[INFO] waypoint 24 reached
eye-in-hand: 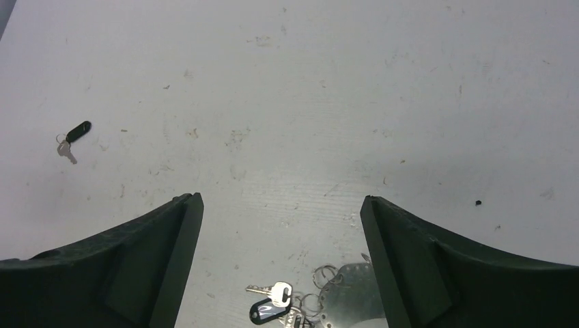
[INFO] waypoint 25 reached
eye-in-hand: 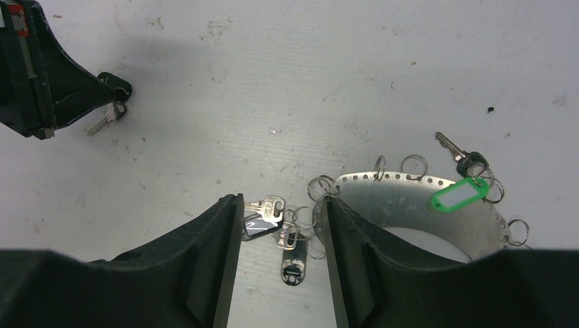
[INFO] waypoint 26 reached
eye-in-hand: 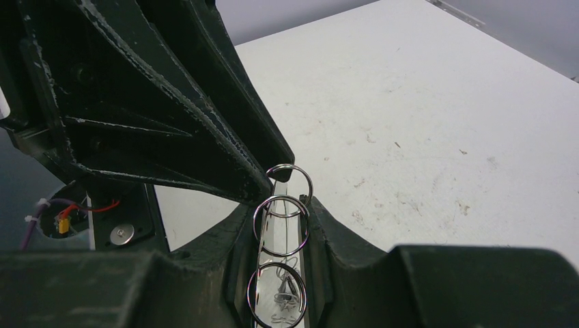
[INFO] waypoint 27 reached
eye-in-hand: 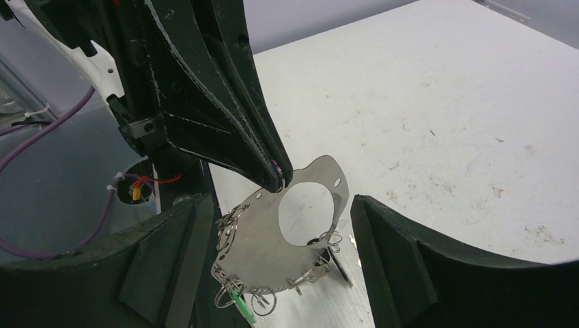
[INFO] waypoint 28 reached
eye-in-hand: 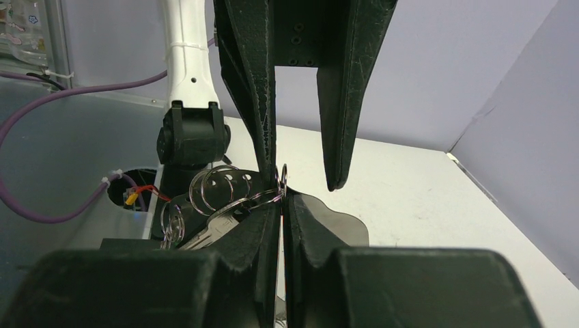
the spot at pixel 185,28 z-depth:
38 cm
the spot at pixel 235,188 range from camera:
13 cm
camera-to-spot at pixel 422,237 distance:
56 cm
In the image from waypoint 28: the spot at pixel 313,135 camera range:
76 cm
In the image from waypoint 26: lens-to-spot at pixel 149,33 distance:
9 cm
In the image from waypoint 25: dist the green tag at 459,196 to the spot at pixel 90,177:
36 cm
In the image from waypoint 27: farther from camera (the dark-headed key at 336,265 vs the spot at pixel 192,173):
the spot at pixel 192,173
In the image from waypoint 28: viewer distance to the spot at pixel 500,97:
81 cm
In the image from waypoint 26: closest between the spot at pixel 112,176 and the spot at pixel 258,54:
the spot at pixel 112,176
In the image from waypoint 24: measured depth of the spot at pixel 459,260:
7 cm
